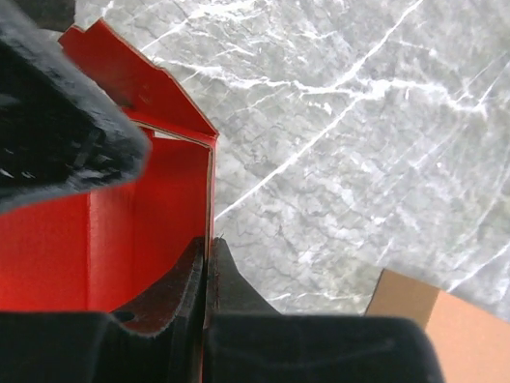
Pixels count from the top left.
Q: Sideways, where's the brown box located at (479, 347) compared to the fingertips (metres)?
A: 0.219 m right
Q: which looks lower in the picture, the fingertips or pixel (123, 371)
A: pixel (123, 371)
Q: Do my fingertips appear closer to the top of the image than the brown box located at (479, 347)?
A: yes
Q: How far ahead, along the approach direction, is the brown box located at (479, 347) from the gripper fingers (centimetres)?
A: 2.6 cm
